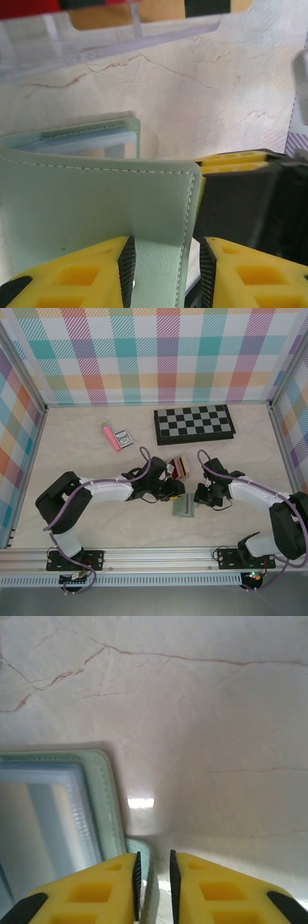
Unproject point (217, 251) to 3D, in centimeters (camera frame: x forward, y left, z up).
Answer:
(7.5, -1.9, -2.9)

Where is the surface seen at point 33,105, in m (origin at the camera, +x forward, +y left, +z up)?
(0.108, 0.051, 0.020)

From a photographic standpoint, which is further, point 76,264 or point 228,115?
point 228,115

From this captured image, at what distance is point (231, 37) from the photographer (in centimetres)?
22.2

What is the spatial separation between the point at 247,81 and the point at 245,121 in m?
0.047

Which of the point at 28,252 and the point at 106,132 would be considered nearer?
the point at 28,252

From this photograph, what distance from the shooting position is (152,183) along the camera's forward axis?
0.285ft

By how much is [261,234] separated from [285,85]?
1.106 feet

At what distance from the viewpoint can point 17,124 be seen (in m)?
0.105

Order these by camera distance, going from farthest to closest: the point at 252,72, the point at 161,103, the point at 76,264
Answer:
the point at 252,72, the point at 161,103, the point at 76,264

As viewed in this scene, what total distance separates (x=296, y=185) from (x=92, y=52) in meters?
0.116

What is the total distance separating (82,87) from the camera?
4.84 inches

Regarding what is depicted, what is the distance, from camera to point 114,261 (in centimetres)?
7.0

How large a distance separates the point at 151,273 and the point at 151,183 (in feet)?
0.124

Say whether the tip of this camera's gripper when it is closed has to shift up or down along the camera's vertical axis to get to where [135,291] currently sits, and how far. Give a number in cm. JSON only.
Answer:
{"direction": "down", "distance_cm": 1.9}

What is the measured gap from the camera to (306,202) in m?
0.114

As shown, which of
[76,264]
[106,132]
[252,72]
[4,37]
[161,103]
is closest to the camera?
[76,264]

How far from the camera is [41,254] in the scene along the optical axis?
106 mm

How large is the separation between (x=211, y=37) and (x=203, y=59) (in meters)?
0.020

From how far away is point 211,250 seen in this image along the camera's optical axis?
76 millimetres

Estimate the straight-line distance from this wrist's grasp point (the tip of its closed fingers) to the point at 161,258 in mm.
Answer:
5

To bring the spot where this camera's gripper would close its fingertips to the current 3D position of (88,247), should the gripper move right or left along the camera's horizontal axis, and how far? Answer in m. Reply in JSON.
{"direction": "left", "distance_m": 0.025}

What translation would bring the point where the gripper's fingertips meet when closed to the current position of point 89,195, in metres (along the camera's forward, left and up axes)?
(0.000, 0.029, 0.020)

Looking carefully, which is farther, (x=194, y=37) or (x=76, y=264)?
(x=194, y=37)

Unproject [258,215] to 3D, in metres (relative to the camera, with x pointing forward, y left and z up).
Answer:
(0.120, -0.051, -0.030)

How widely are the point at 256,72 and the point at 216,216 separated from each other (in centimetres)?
21.9

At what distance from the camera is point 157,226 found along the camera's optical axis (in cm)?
9.1
